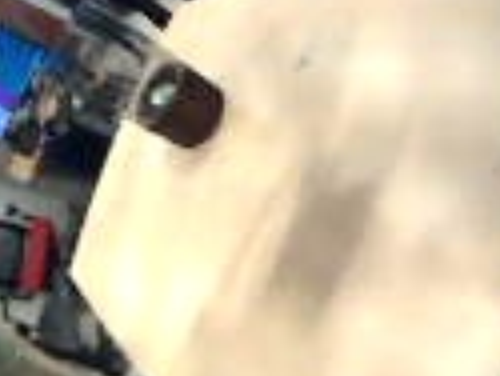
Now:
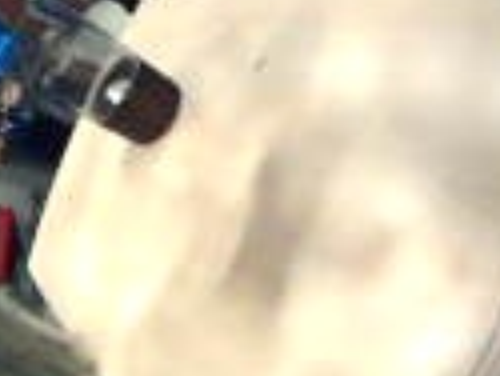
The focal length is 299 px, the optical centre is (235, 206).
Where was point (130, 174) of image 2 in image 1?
[174, 177]
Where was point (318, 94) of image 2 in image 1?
[353, 95]
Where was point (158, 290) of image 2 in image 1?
[202, 292]
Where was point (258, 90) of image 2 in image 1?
[295, 94]
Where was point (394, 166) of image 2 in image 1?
[434, 164]
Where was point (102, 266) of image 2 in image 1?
[146, 270]
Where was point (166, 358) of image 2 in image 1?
[211, 358]
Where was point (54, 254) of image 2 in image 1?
[98, 258]
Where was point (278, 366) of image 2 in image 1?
[323, 364]
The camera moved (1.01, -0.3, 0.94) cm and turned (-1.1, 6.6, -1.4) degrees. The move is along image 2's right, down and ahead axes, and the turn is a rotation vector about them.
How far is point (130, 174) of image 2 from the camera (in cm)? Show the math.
Match in image 1: (174, 177)
Lens distortion: small
Corrected for the turn = (174, 177) rotated by (1.1, -6.6, 1.4) degrees = (138, 168)
Disparity in x = 138 - 130 = 8 px, too small to triangulate
Estimated depth ≈ 47.1 cm
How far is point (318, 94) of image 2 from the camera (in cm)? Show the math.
Match in image 1: (353, 95)
Lens distortion: too large to triangulate
Estimated depth ≈ 31.0 cm
